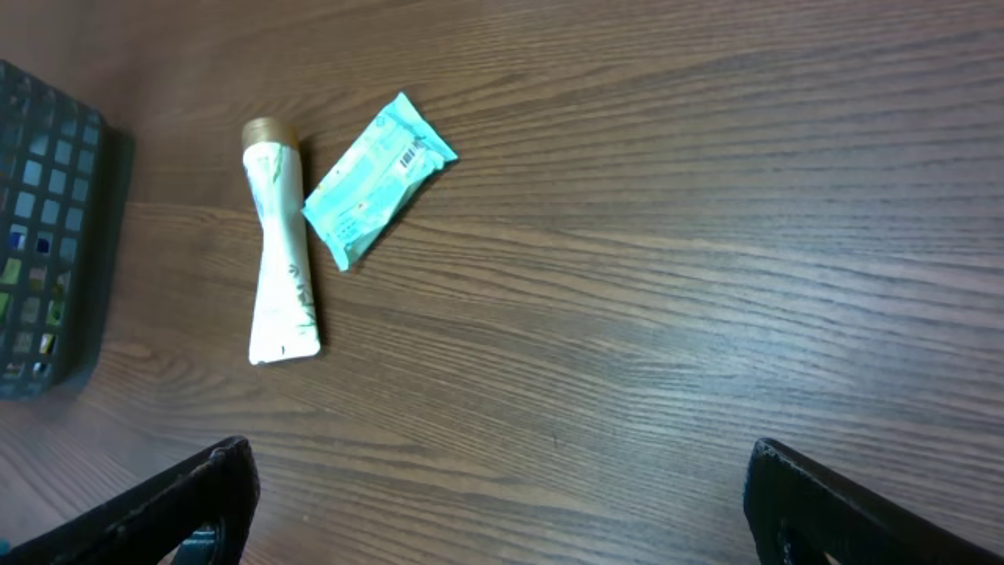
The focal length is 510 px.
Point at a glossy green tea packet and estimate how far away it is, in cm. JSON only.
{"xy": [399, 151], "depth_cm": 40.0}
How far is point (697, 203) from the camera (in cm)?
30.3
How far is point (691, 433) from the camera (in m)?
0.278
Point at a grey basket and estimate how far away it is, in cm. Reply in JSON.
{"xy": [60, 170], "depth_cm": 57.0}
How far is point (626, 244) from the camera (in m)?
0.318
